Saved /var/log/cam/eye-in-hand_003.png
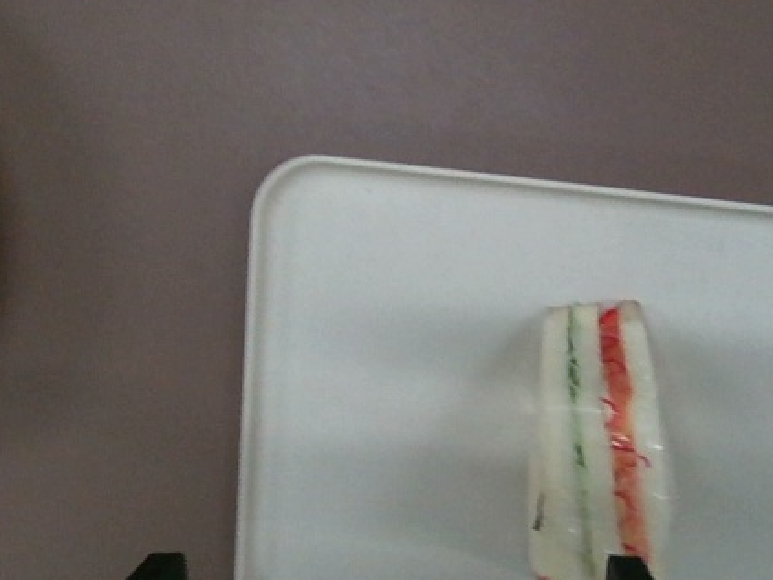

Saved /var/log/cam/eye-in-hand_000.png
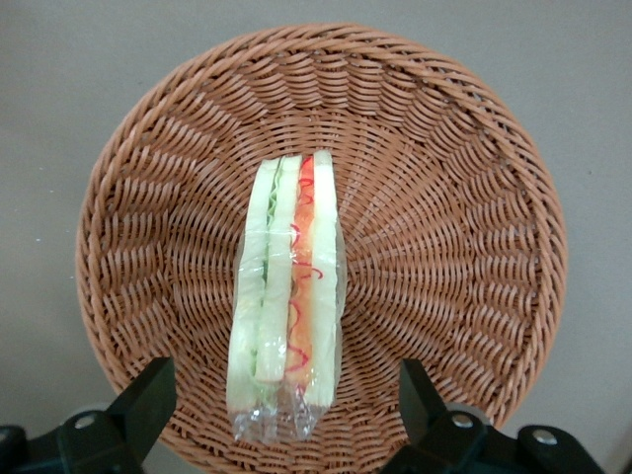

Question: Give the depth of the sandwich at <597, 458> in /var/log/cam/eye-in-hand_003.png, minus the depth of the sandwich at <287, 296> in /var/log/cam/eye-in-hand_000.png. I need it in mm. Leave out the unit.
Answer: 134

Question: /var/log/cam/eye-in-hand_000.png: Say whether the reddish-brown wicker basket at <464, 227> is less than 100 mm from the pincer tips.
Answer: nope

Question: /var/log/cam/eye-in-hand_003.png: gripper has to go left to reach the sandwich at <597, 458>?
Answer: nope

